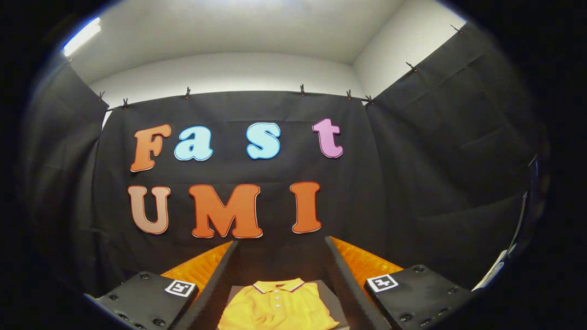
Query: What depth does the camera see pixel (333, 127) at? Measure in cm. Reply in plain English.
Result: Pixel (333, 127) appears at a camera distance of 108.4 cm.
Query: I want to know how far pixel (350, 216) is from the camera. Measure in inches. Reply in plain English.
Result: In camera coordinates, pixel (350, 216) has a depth of 35.6 in.
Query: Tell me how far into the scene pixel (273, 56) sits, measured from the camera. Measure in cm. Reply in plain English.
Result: Pixel (273, 56) has a depth from the camera of 181.6 cm.
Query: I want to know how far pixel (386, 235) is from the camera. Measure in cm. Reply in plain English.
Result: Seen from the camera, pixel (386, 235) lies at a depth of 89.1 cm.
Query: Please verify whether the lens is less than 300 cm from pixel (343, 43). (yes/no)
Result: yes
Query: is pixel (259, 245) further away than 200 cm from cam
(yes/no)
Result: no
